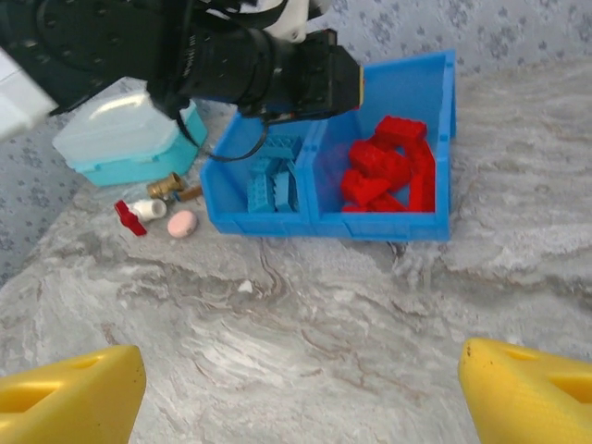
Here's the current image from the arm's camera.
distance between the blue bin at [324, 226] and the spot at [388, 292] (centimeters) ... 10.4
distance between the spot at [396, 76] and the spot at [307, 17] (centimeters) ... 23.1
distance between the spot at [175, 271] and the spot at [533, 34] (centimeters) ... 64.9
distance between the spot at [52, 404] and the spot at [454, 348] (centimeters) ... 34.8
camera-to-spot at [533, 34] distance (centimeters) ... 54.4
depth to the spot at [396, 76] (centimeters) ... 48.7
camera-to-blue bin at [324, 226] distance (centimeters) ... 42.4
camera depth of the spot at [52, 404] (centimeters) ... 6.3
